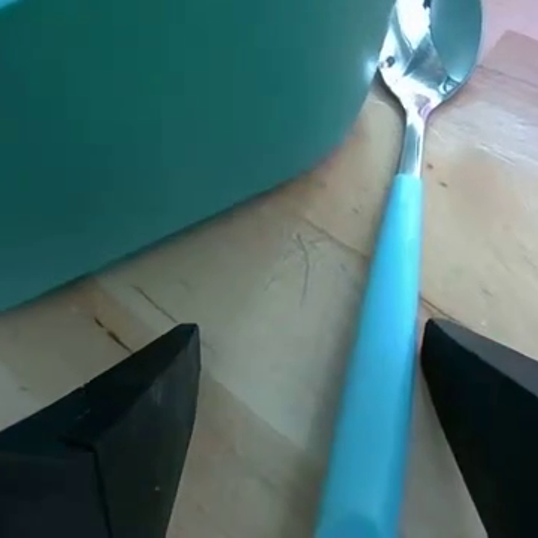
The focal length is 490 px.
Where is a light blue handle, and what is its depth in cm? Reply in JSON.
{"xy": [372, 432], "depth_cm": 9.1}
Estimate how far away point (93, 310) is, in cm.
12.1
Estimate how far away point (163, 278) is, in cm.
12.2
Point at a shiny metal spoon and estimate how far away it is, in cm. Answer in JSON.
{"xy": [432, 44], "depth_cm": 13.6}
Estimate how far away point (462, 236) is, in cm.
11.9
